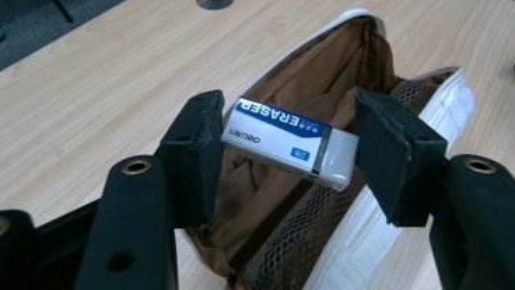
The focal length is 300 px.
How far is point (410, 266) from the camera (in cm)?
22.1
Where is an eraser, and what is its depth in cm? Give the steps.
Position in the image: (277, 137)
Opposite edges: (229, 119), (352, 165)
Span in pixels = sqrt((352 - 229)^2 + (165 - 119)^2) = 131 px
Actual span ≈ 4.0 cm
Depth = focal length * actual span / span in pixels = 300 * 4.0 / 131 = 9.2 cm
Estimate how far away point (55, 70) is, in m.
0.32
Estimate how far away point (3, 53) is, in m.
1.17
